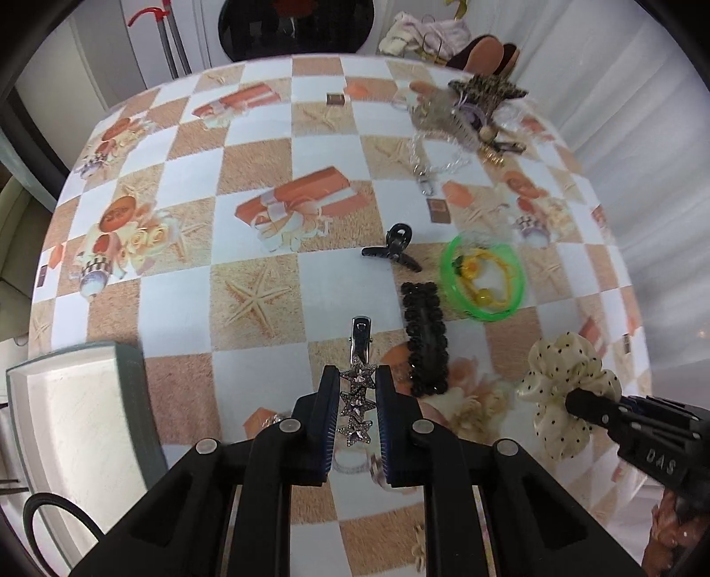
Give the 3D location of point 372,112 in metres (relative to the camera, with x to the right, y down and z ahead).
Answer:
(0.016, -0.210, 0.247)

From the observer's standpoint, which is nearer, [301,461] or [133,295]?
[301,461]

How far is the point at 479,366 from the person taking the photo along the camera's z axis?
18.8 centimetres

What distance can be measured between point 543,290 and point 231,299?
0.267 m

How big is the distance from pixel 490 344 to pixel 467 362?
26mm

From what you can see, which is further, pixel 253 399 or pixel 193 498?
pixel 253 399

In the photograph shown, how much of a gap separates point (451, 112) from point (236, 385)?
325mm

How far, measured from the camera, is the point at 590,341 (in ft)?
0.701

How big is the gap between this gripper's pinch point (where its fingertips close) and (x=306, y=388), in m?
0.053

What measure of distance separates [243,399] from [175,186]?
0.194 m

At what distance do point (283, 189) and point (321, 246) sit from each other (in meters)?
0.062

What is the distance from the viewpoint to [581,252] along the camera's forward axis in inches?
9.62

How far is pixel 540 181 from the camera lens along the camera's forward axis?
0.868ft

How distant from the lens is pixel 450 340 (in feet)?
0.624

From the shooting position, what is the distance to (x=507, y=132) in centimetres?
28.0

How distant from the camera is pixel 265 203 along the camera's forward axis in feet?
0.652

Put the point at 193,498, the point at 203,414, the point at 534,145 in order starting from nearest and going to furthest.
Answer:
the point at 193,498 < the point at 203,414 < the point at 534,145

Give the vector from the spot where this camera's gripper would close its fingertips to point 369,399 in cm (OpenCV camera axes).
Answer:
(0.6, 1.3, 0.0)

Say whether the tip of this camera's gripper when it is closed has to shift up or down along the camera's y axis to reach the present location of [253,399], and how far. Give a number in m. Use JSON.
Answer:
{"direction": "down", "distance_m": 0.027}

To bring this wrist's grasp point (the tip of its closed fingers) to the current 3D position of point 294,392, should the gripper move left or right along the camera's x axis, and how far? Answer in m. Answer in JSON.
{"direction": "left", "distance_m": 0.041}

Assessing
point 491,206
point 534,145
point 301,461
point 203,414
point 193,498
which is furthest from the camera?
point 534,145

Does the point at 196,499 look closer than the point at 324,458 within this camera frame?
Yes

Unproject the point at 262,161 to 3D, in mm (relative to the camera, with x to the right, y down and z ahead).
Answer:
(-86, -127, 210)

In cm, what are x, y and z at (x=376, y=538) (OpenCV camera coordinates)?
(1.3, 16.8, 14.2)

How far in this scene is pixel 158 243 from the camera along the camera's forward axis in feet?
0.581

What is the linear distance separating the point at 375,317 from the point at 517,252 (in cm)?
15.4

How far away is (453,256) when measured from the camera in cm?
20.9
